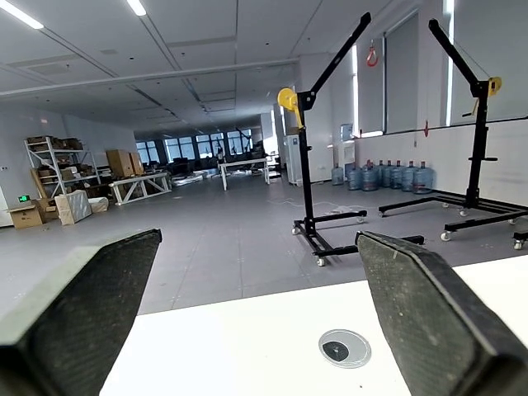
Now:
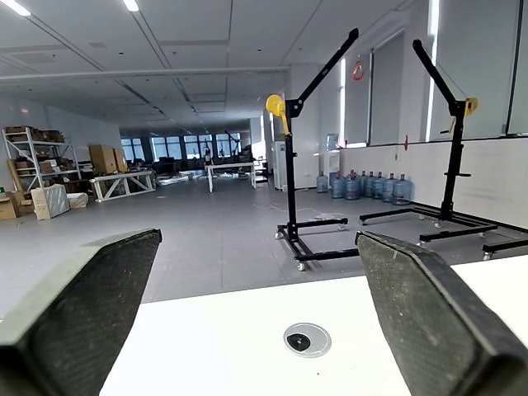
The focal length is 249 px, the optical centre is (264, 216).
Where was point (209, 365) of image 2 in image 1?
[244, 376]
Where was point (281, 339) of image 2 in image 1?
[316, 348]
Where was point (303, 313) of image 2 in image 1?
[336, 318]
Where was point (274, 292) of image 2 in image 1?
[302, 296]
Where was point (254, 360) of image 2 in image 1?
[290, 372]
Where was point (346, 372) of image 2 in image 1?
[390, 384]
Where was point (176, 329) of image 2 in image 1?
[206, 338]
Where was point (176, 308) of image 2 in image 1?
[204, 314]
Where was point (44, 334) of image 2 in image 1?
on the gripper
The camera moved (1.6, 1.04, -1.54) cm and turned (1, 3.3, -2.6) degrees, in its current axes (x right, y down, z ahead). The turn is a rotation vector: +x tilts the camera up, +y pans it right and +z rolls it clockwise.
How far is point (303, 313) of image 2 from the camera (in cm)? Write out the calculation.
In image 1: (336, 318)
Lens distortion: small
With the camera's turn undone = (336, 318) rotated by (-1, -3.3, 2.6) degrees = (316, 324)
Parallax in x = 316 − 303 = 13 px
Pixels from centre = 316 − 264 = 52 px
Depth = (focal length × move right − pixels from centre × move ahead) / parallax = (249 × 1.6 − 52 × (-1.54)) / 13 = (398.4 − (-80.08)) / 13 = 478.48 / 13 = 36.8 cm
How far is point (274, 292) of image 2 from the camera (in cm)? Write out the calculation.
In image 1: (302, 296)
Lens distortion: small
With the camera's turn undone = (302, 296) rotated by (-1, -3.3, 2.6) degrees = (284, 302)
Parallax in x = 284 − 274 = 10 px
Pixels from centre = 284 − 264 = 20 px
Depth = (focal length × move right − pixels from centre × move ahead) / parallax = (249 × 1.6 − 20 × (-1.54)) / 10 = (398.4 − (-30.8)) / 10 = 429.2 / 10 = 42.9 cm
